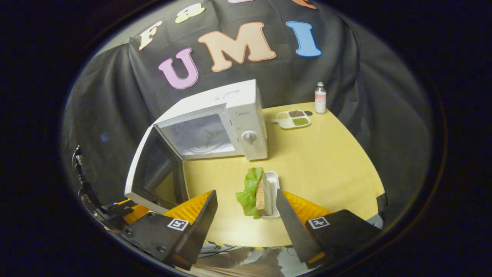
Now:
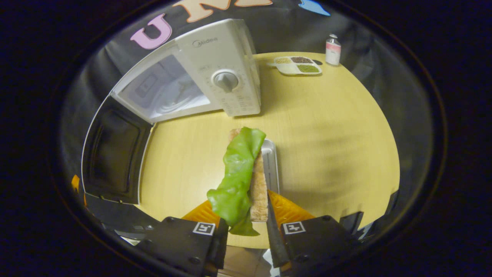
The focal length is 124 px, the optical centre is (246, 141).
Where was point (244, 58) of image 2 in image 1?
[260, 125]
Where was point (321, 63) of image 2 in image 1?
[311, 113]
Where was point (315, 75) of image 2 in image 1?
[306, 126]
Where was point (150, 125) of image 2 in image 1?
[182, 160]
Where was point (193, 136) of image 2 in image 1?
[220, 172]
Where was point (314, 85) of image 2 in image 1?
[305, 135]
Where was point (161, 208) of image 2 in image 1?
hidden
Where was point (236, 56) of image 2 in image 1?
[257, 124]
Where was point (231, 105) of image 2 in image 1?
[250, 153]
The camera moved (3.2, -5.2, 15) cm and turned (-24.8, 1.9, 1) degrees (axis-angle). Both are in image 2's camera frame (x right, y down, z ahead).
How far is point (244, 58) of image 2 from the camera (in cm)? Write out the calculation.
Match in image 1: (260, 125)
Lens distortion: too large to triangulate
Depth by eye ≈ 14.7 cm
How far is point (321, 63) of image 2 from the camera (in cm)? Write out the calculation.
Match in image 1: (311, 113)
Lens distortion: too large to triangulate
Depth by eye ≈ 33.4 cm
